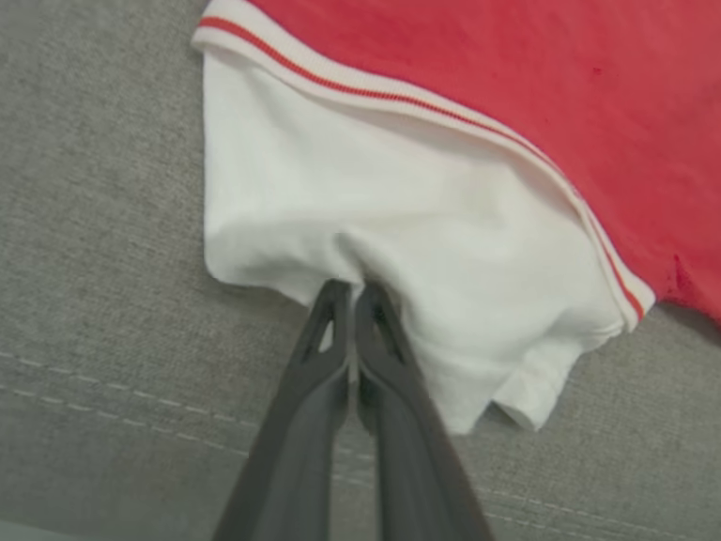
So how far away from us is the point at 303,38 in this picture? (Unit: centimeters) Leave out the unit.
13.0
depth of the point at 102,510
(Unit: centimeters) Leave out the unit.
12.0
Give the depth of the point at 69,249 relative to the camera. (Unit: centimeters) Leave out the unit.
10.0
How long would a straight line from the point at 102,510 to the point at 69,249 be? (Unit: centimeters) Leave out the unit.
7.3
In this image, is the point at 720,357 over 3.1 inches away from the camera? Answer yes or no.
yes
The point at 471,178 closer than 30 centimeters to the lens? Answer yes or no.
yes
